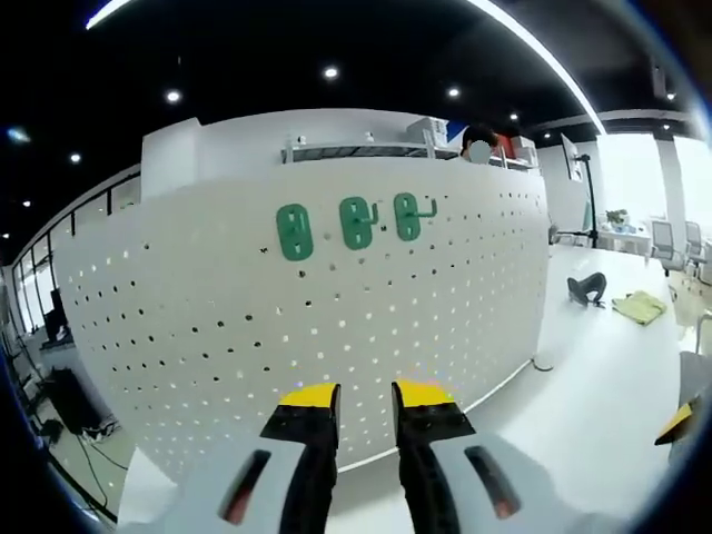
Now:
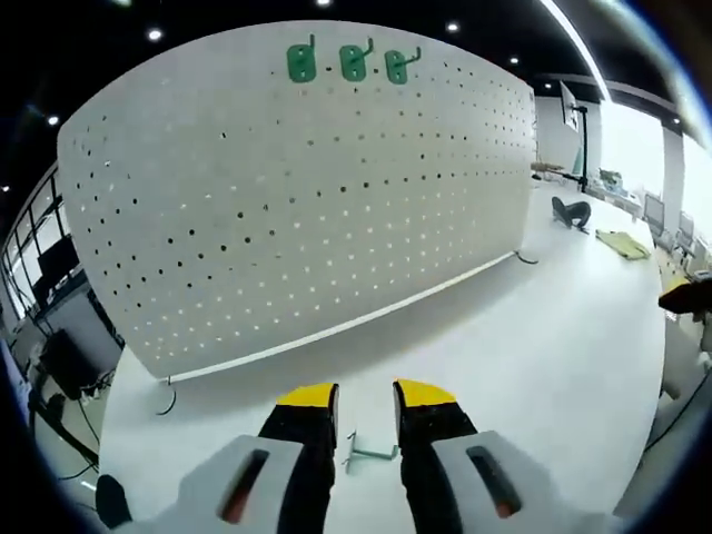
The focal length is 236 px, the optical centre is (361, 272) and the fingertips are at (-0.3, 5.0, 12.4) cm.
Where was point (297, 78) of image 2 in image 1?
[292, 255]
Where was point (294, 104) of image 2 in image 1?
[290, 287]
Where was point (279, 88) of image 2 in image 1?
[273, 267]
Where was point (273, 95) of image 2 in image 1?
[266, 271]
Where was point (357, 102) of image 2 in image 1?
[364, 278]
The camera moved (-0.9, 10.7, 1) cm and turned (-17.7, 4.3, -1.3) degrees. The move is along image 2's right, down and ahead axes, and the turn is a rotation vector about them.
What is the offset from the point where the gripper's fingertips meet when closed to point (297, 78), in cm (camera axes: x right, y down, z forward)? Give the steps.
Match in image 1: (292, 255)
Lens distortion: too large to triangulate
Estimated depth ≈ 15.3 cm
Right of the camera ≈ -5.8 cm
Down from the camera ≈ -17.6 cm
Offset = (right, down, depth) - fingertips = (-5.8, -17.6, 15.3) - (-0.3, 5.0, 12.4) = (-5.5, -22.6, 2.9) cm
Between the fingers? no
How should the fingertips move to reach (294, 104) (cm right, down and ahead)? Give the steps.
Match in image 1: (290, 287)
Lens distortion: too large to triangulate
Estimated depth ≈ 16.5 cm
Right of the camera ≈ -6.0 cm
Down from the camera ≈ -15.1 cm
Offset = (right, down, depth) - fingertips = (-6.0, -15.1, 16.5) - (-0.3, 5.0, 12.4) = (-5.7, -20.1, 4.1) cm
Between the fingers? no
